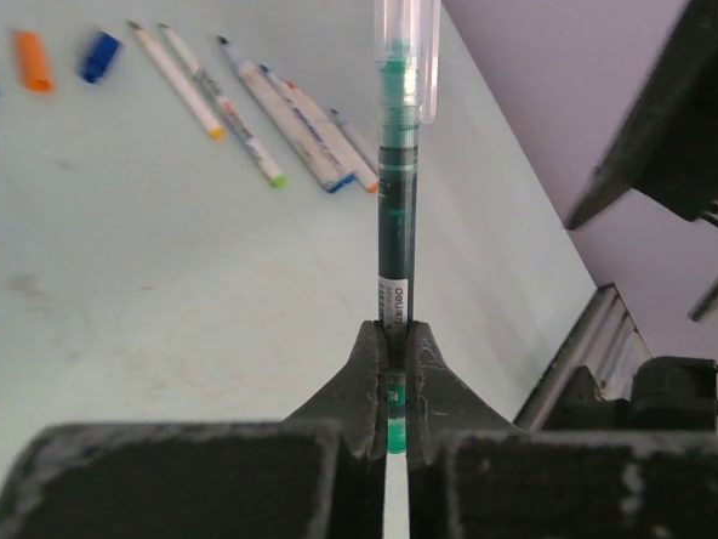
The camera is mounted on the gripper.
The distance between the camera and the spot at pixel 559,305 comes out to 611 millimeters.
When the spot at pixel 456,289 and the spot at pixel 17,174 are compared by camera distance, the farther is the spot at pixel 456,289.
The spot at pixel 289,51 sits 446 millimeters from the camera.
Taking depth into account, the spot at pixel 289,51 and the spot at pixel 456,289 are 255 millimeters apart.
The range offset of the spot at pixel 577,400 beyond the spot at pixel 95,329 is 261 millimeters.
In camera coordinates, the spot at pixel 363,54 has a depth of 520 millimeters.
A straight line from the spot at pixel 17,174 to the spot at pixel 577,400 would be 512 millimeters long.
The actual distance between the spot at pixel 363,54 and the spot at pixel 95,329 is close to 374 millimeters.
